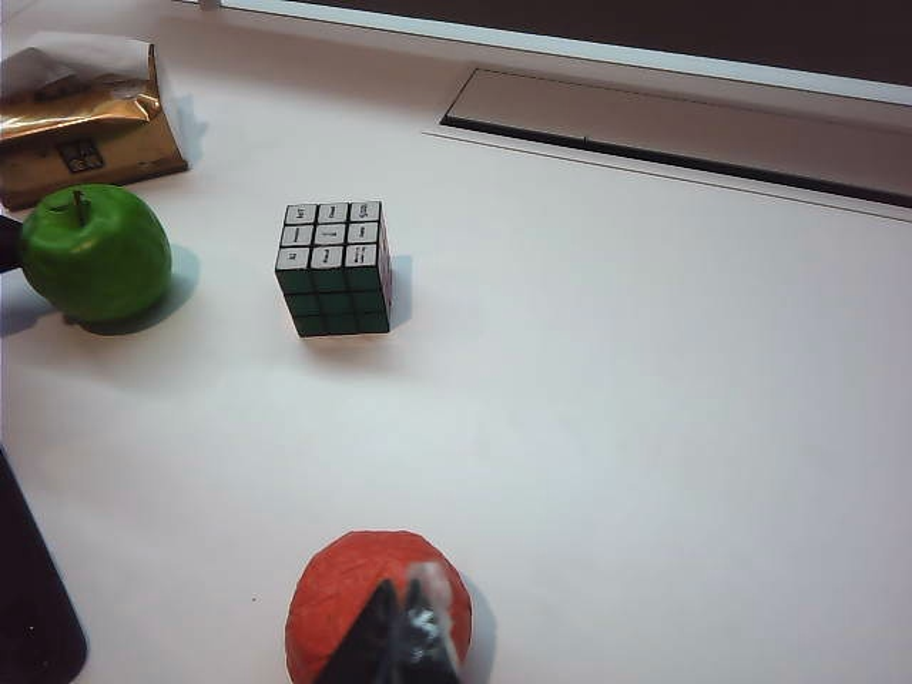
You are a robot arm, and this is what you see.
**Question:** Suppose a toy car drives from the black phone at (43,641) straight to the photo's left side. Does it have to cross the middle of the photo?
**Answer:** No.

**Question:** Should someone push the apple rightward, as the camera sees it, to bring it within the gripper's reach?
**Answer:** Yes.

**Question:** Moving a pointer rightward across the image, is the black phone reached after the orange-red wrinkled fruit at (339,577)?
**Answer:** No.

**Question:** Does the apple fail to be farther from the camera than the orange-red wrinkled fruit at (339,577)?
**Answer:** No.

**Question:** Consider two claims. First: the orange-red wrinkled fruit at (339,577) is farther from the lens than the apple. Second: the apple is farther from the lens than the orange-red wrinkled fruit at (339,577). Which one is wrong, the second claim or the first claim?
**Answer:** The first claim.

**Question:** Would 'it's to the right of the apple' be a correct hint for locating the orange-red wrinkled fruit at (339,577) in this photo?
**Answer:** Yes.

